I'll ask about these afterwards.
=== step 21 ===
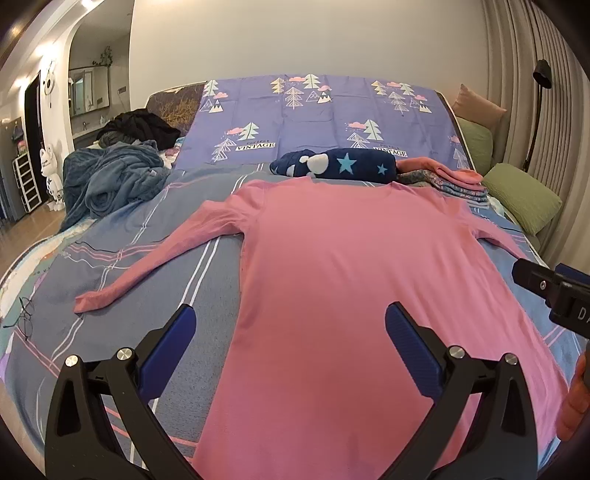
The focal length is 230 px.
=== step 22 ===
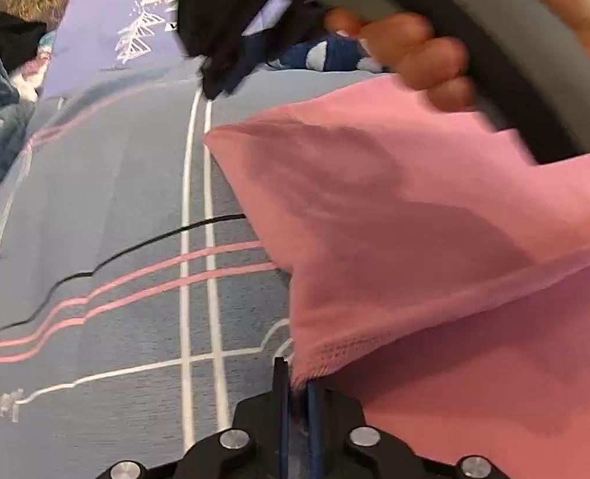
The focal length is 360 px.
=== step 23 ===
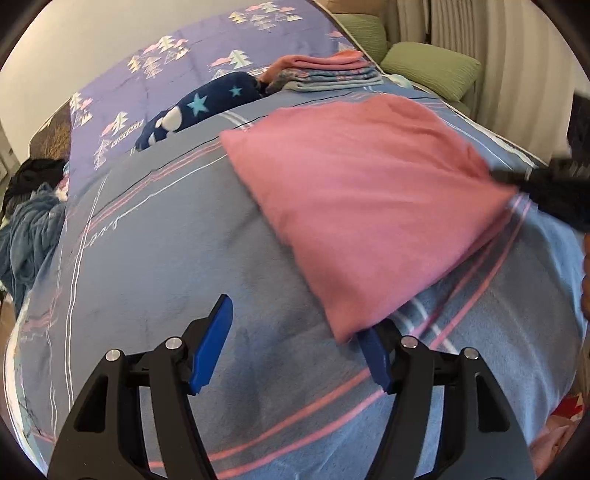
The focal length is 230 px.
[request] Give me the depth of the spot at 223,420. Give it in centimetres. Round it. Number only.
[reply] 9
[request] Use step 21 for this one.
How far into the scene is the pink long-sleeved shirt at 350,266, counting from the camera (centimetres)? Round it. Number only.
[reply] 26
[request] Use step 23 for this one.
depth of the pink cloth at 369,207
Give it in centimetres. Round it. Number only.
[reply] 12
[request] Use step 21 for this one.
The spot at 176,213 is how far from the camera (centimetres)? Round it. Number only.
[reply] 50
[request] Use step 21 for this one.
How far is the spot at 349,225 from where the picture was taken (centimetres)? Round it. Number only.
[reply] 33
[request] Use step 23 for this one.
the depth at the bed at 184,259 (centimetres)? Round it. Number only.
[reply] 16
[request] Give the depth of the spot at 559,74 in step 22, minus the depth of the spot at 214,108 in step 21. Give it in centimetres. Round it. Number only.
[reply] -99
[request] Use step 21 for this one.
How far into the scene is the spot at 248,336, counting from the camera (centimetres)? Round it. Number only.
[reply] 18
